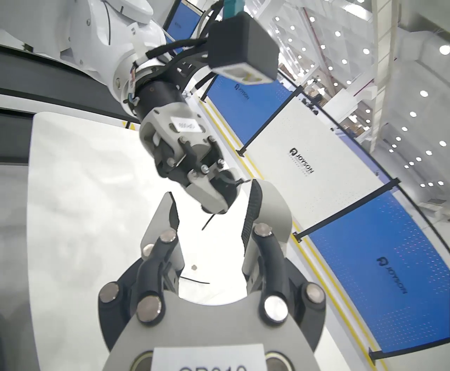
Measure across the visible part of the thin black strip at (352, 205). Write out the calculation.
Actual size ≈ 99.6 cm
Edges: (295, 238), (399, 180)
Size in pixels = sqrt((399 - 295)^2 + (238 - 180)^2) = 119 px
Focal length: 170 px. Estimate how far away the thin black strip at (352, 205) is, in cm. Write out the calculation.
Distance from the camera = focal length * actual size / size in pixels = 170 * 99.6 / 119 = 142.3 cm
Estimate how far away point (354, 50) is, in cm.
378.1
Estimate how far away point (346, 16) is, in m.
3.237
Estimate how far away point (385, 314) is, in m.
1.460
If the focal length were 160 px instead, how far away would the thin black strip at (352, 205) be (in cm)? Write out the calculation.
Distance from the camera = focal length * actual size / size in pixels = 160 * 99.6 / 119 = 133.9 cm
